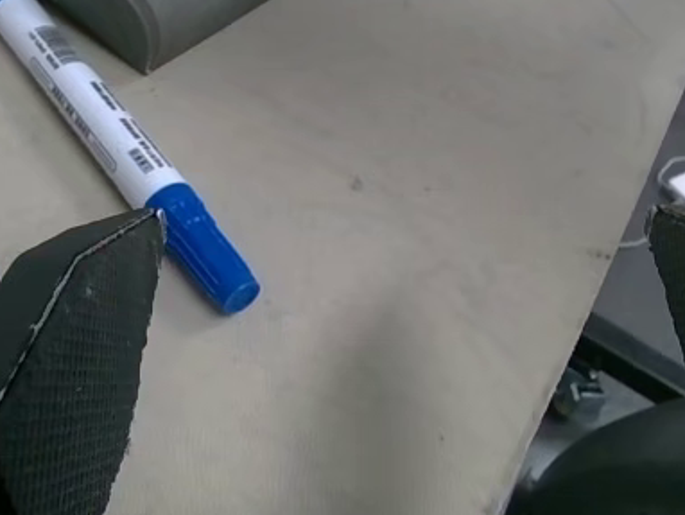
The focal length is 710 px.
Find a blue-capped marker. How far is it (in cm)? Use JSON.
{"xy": [144, 176], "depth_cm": 13.4}
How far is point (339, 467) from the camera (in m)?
0.108
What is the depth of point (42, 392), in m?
0.063
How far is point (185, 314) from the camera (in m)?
0.123
